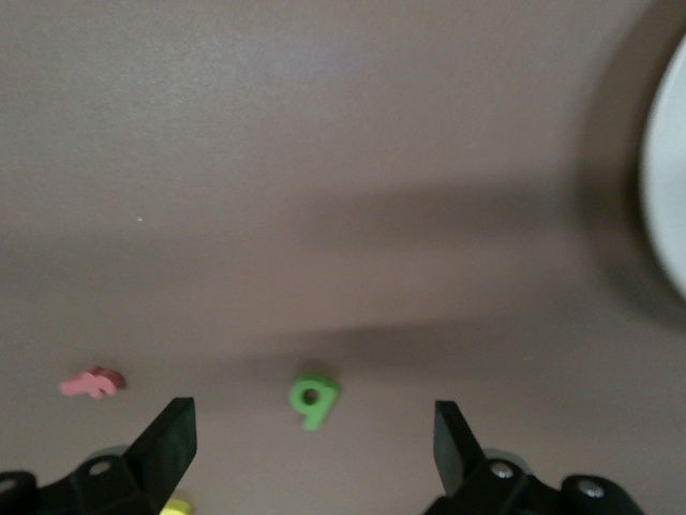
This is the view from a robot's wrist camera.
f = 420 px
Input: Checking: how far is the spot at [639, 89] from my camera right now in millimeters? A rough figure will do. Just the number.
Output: 190
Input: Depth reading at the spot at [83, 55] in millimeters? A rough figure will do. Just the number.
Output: 201
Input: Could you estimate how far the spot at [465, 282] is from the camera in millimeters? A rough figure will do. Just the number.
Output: 222
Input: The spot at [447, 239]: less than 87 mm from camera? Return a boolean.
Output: False
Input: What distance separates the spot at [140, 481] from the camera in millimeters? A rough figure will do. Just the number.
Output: 112
